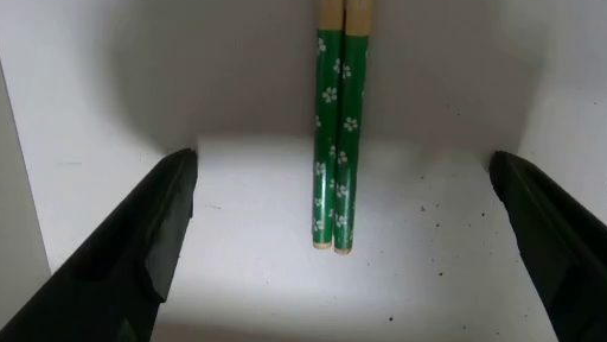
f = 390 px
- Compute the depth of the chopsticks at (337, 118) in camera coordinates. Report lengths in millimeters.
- 117 mm
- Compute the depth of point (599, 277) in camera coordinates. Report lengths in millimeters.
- 74 mm
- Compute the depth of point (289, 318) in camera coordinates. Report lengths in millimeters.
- 164 mm
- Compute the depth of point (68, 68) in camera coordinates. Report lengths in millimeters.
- 117 mm
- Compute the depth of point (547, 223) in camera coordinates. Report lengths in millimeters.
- 89 mm
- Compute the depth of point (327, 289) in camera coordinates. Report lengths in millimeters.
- 155 mm
